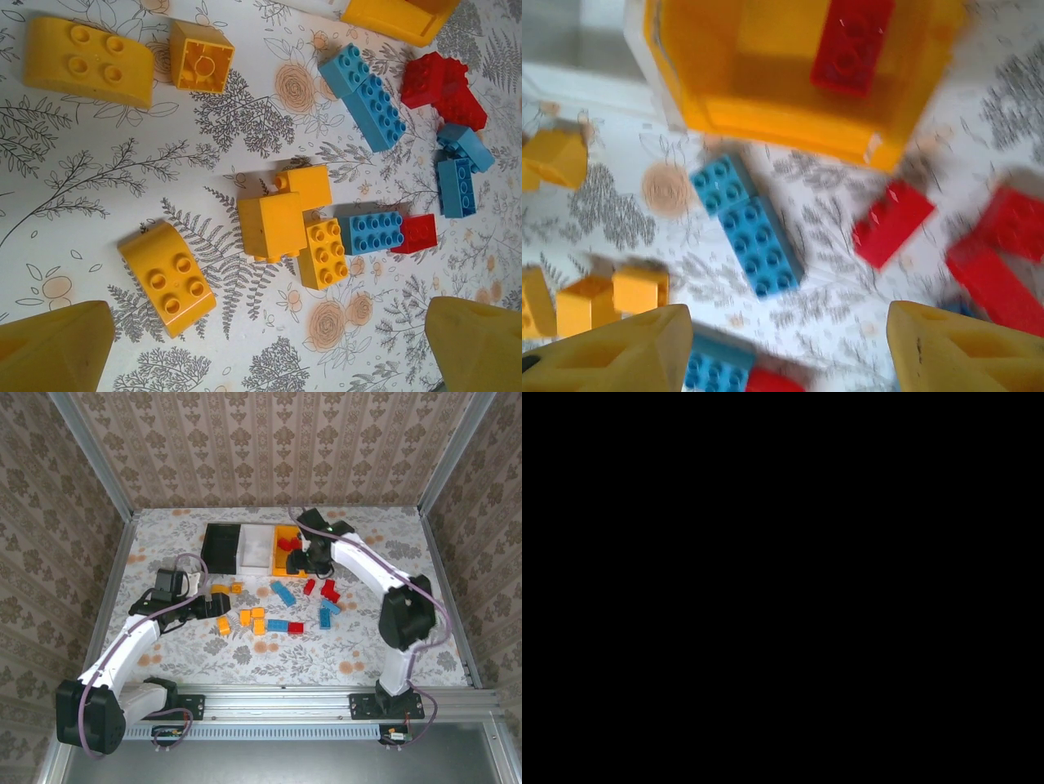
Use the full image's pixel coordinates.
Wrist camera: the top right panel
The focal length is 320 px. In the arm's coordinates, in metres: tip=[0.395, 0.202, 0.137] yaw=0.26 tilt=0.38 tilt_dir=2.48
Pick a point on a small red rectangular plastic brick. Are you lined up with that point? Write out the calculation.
Small red rectangular plastic brick: pixel (893, 222)
Going straight down, the gripper lands at: (830, 224)
Gap right in the image ~ 0.037 m
Gap up in the image ~ 0.010 m
Image right, in the arm's axes = (cos(yaw), sin(yaw)) = (cos(0.26), sin(0.26)) = (0.966, 0.257)
Image up, in the arm's axes = (-sin(yaw), cos(yaw)) = (-0.257, 0.966)
Move = gap right * image right + gap up * image up = 0.037 * (0.966, 0.257) + 0.010 * (-0.257, 0.966) = (0.033, 0.019) m
Goal = tip + move = (0.395, 0.202) + (0.033, 0.019) = (0.428, 0.221) m
Distance to move = sqrt(0.033**2 + 0.019**2) = 0.038 m
Lined up (within 0.02 m)? 0.038 >= 0.02, so no
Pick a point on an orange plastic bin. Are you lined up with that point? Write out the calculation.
Orange plastic bin: pixel (783, 123)
Going straight down, the gripper lands at: (830, 224)
Gap right in the image ~ -0.021 m
Gap up in the image ~ 0.062 m
Image right, in the arm's axes = (cos(yaw), sin(yaw)) = (cos(0.26), sin(0.26)) = (0.966, 0.257)
Image up, in the arm's axes = (-sin(yaw), cos(yaw)) = (-0.257, 0.966)
Move = gap right * image right + gap up * image up = -0.021 * (0.966, 0.257) + 0.062 * (-0.257, 0.966) = (-0.036, 0.054) m
Goal = tip + move = (0.395, 0.202) + (-0.036, 0.054) = (0.359, 0.256) m
Distance to move = sqrt((-0.036)**2 + 0.054**2) = 0.065 m
Lined up (within 0.02 m)? 0.065 >= 0.02, so no
